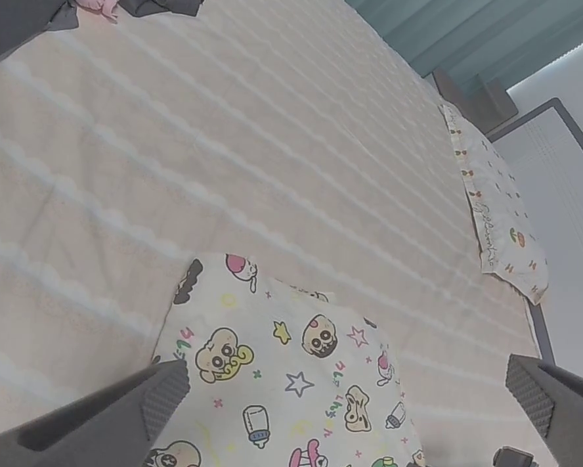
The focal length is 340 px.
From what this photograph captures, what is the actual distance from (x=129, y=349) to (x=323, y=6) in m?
1.039

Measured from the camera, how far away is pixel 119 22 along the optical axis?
388 millimetres

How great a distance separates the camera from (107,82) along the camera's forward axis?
0.350 meters

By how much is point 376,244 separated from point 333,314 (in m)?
0.207

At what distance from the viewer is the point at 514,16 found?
4.074 feet

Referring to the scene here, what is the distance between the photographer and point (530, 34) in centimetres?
129.1

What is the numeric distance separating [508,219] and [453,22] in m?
1.121

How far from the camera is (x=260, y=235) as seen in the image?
1.343ft

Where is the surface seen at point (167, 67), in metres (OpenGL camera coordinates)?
(-0.172, 0.217, -0.417)

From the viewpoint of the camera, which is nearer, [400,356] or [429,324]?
[400,356]

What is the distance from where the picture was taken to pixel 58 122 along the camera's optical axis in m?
0.298

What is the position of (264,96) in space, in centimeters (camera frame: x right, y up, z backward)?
(-4.7, 22.0, -52.6)

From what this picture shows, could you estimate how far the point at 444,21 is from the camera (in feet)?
4.452

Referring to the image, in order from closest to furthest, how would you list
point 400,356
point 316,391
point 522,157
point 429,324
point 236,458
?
point 236,458 < point 316,391 < point 400,356 < point 429,324 < point 522,157

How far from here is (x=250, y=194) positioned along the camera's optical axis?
42.6cm

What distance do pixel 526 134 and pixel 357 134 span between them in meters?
1.210

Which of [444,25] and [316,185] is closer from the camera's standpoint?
[316,185]

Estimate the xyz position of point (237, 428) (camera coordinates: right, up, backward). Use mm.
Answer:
(-47, -158, -261)

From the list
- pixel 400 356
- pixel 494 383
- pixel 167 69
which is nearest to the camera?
pixel 167 69

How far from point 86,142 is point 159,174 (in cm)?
8.2

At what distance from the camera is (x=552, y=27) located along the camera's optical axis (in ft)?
3.998

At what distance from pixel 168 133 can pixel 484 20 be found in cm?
169.2

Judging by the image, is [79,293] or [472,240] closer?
[79,293]
